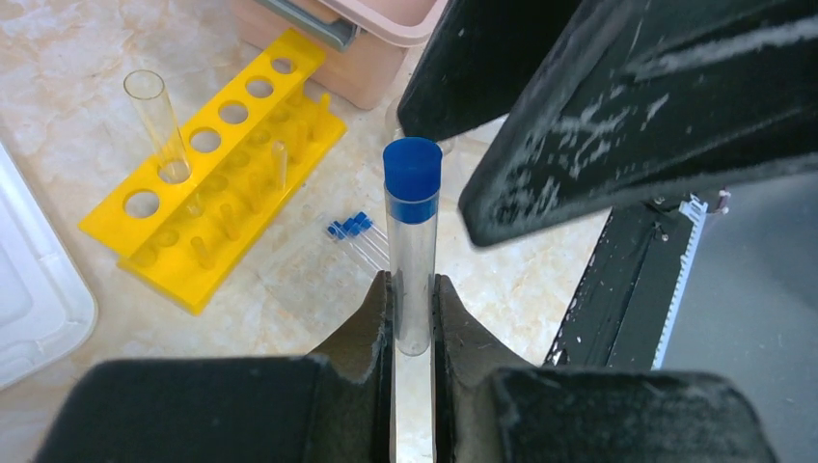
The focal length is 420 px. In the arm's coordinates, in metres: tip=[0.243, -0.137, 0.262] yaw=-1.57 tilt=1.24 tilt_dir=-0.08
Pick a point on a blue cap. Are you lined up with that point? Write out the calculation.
Blue cap: at (413, 154)
Spot straight below the gripper: (415, 285)
Gap right in the image ≈ -0.016 m
Gap up in the image ≈ 0.013 m
Image right, in the arm's axes = (cos(yaw), sin(yaw)) = (cos(-1.57), sin(-1.57)) = (0.001, -1.000)
Image up, in the arm's axes = (-sin(yaw), cos(yaw)) = (1.000, 0.001)
Move = gap right × image right + gap up × image up = -0.016 × (0.001, -1.000) + 0.013 × (1.000, 0.001) = (0.013, 0.016) m
New position = tip + move = (0.243, -0.137) + (0.013, 0.016) = (0.256, -0.121) m
Distance to move = √(0.013² + 0.016²) = 0.021 m
Lined up (within 0.02 m)? 0.021 ≥ 0.02, so no
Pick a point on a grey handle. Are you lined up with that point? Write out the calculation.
Grey handle: at (336, 33)
Spot straight below the gripper: (415, 285)
Gap right in the image ≈ -0.037 m
Gap up in the image ≈ 0.234 m
Image right, in the arm's axes = (cos(yaw), sin(yaw)) = (cos(-1.57), sin(-1.57)) = (0.001, -1.000)
Image up, in the arm's axes = (-sin(yaw), cos(yaw)) = (1.000, 0.001)
Move = gap right × image right + gap up × image up = -0.037 × (0.001, -1.000) + 0.234 × (1.000, 0.001) = (0.234, 0.037) m
New position = tip + move = (0.243, -0.137) + (0.234, 0.037) = (0.477, -0.100) m
Distance to move = √(0.234² + 0.037²) = 0.237 m
Lined up (within 0.02 m)? 0.237 ≥ 0.02, so no
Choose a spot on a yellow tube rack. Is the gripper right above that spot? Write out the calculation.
Yellow tube rack: at (179, 246)
Spot straight below the gripper: (415, 285)
Gap right in the image ≈ -0.150 m
Gap up in the image ≈ 0.077 m
Image right, in the arm's axes = (cos(yaw), sin(yaw)) = (cos(-1.57), sin(-1.57)) = (0.001, -1.000)
Image up, in the arm's axes = (-sin(yaw), cos(yaw)) = (1.000, 0.001)
Move = gap right × image right + gap up × image up = -0.150 × (0.001, -1.000) + 0.077 × (1.000, 0.001) = (0.077, 0.150) m
New position = tip + move = (0.243, -0.137) + (0.077, 0.150) = (0.320, 0.013) m
Distance to move = √(0.077² + 0.150²) = 0.169 m
Lined up (within 0.02 m)? 0.169 ≥ 0.02, so no
